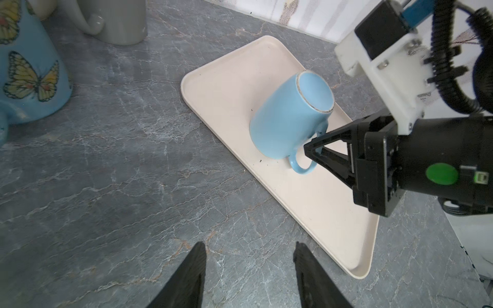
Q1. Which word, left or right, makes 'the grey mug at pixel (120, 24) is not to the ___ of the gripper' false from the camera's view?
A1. left

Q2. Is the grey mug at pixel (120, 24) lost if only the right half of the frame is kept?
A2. yes

